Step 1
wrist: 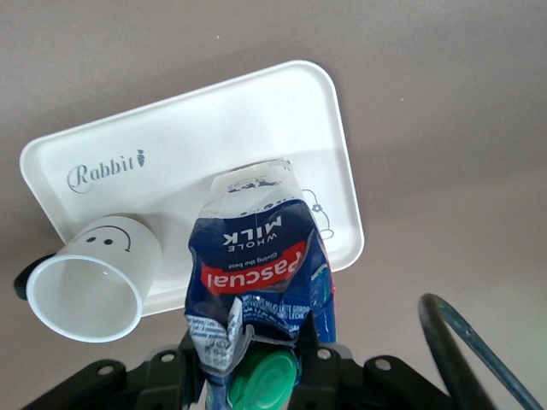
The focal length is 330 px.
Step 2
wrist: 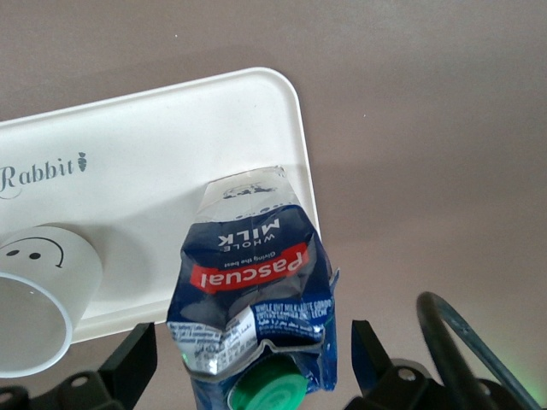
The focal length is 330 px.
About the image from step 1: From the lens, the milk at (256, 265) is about one hundred twenty-nine millimetres away.
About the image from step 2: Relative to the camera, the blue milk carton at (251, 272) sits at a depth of one hundred forty-nine millimetres.
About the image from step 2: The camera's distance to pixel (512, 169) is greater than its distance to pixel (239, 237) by one hundred sixty-six millimetres.
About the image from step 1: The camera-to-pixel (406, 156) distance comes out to three hundred twenty-seven millimetres.
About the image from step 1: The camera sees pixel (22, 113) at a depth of three hundred five millimetres.
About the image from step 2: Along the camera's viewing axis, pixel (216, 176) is three hundred one millimetres out.
